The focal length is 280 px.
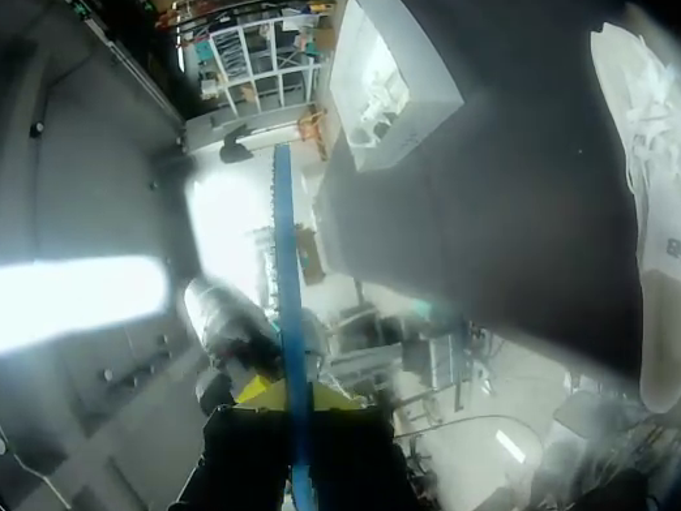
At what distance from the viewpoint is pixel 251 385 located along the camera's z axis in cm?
22.8

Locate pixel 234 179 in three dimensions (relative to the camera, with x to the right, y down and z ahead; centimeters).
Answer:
(-185.0, -139.8, 453.3)

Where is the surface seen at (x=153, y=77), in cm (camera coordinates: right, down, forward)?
(-283.8, -302.2, 299.0)

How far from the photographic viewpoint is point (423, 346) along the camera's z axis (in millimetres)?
1842

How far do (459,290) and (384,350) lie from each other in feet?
5.661

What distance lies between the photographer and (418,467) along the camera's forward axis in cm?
307.7

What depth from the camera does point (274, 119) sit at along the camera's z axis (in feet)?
15.105

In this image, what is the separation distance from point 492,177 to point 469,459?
267.7 centimetres

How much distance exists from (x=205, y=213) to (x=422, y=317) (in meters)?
4.029

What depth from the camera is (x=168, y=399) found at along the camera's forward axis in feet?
9.311

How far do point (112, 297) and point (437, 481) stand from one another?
4.861 m

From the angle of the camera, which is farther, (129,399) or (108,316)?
(108,316)

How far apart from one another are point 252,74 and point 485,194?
13.904 ft

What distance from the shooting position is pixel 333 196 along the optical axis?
163.6 centimetres

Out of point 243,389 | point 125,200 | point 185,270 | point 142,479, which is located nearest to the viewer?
point 243,389

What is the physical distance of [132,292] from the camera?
296.5cm

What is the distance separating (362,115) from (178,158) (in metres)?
5.160

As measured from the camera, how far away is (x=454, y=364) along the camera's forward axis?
5.909 feet

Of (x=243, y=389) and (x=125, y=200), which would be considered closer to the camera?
(x=243, y=389)

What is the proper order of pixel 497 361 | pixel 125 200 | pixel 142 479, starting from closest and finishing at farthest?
pixel 497 361
pixel 142 479
pixel 125 200

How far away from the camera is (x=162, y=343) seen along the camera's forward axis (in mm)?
3501

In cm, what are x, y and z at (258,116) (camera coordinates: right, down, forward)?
(-143.5, -265.3, 456.2)
